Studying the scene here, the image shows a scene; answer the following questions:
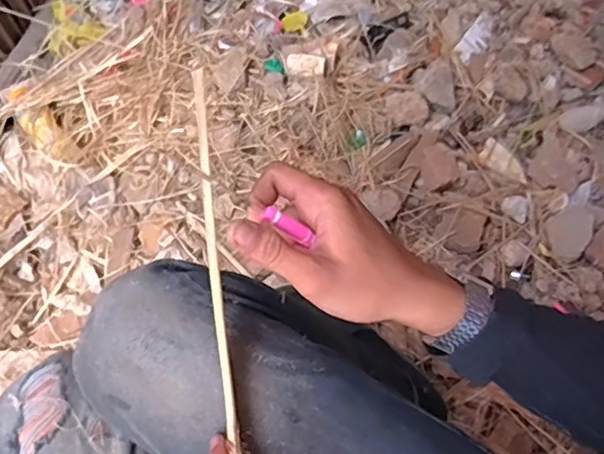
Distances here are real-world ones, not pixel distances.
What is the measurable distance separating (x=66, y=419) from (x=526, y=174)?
785 millimetres

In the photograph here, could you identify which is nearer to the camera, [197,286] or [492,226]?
[197,286]

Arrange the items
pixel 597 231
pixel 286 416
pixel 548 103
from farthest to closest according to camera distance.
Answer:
pixel 548 103 > pixel 597 231 > pixel 286 416

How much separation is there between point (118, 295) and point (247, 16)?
83.8cm

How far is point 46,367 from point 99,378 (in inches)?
3.36

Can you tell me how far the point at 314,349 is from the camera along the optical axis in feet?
1.391

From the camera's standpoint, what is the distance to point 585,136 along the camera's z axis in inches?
37.27

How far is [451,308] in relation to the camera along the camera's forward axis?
367 millimetres

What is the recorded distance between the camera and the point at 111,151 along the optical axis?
100.7 cm

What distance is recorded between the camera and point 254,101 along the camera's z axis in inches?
40.05

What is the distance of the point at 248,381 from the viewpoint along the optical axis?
0.377 meters

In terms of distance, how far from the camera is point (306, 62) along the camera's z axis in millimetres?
1029

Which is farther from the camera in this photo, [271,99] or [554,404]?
[271,99]

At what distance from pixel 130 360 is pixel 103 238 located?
2.022 feet

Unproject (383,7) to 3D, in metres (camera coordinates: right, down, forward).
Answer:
(0.165, -0.446, 1.143)

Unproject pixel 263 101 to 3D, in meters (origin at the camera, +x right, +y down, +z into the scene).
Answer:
(-0.070, -0.229, 1.017)

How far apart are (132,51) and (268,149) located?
12.57 inches

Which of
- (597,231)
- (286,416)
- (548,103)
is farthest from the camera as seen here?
(548,103)

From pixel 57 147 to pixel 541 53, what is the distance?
0.878 meters

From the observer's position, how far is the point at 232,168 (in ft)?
3.183

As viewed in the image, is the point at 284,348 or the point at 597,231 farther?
the point at 597,231

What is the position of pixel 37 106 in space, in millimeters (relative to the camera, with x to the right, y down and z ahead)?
(-478, -217, 999)

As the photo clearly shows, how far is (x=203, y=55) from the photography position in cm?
103.1
